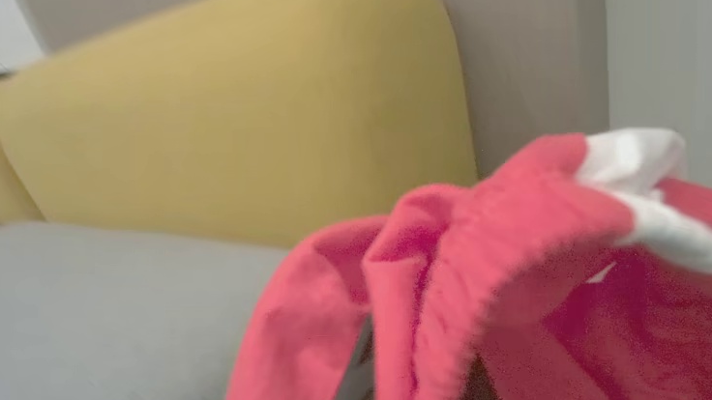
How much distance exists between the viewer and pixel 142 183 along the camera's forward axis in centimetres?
94.6

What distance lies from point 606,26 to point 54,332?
1016 mm

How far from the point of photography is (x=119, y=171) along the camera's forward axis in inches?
38.59

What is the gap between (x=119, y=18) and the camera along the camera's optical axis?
1.281 metres

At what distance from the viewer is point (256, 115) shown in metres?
0.689

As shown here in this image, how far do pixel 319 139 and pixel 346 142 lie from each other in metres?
0.039

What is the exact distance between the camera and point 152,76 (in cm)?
80.2

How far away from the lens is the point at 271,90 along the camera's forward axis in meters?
0.657

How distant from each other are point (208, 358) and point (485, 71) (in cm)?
61.4

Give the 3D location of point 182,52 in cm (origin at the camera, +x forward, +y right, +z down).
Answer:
(74.9, -25.0, -21.3)

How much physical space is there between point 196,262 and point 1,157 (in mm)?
950

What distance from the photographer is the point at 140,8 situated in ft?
3.989

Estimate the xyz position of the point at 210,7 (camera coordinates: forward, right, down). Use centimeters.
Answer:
(73.5, -20.5, -27.4)

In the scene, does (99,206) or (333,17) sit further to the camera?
(99,206)

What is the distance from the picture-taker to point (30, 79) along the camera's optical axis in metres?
1.119

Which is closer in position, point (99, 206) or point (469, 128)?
point (469, 128)
